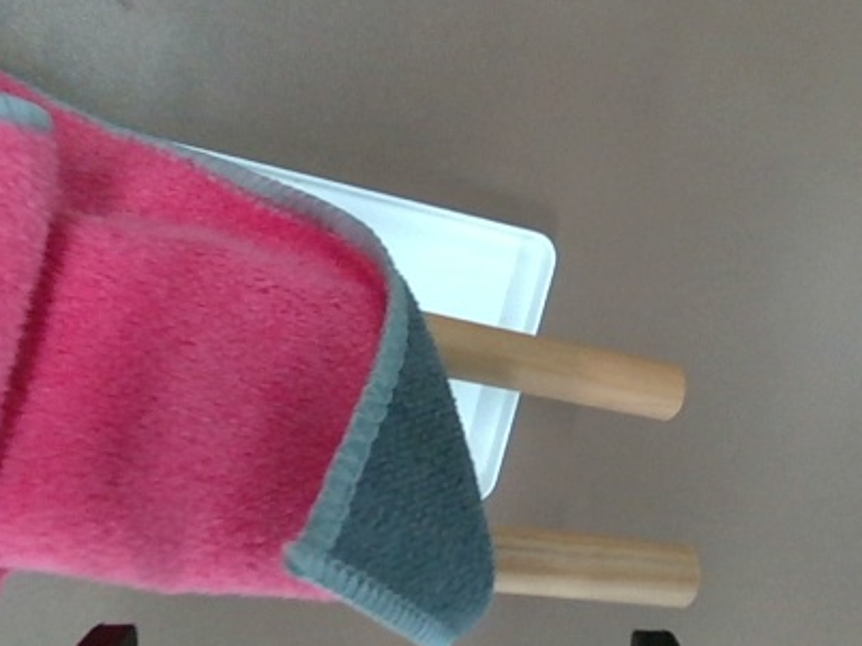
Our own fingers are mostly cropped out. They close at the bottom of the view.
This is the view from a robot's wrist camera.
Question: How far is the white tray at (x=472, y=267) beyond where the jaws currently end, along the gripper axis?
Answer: 0.144 metres

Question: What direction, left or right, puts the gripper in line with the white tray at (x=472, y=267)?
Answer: right

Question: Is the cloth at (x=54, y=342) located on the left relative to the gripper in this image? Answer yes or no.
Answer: yes

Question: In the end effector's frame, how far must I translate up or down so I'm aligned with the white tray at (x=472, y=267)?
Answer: 0.072 metres up

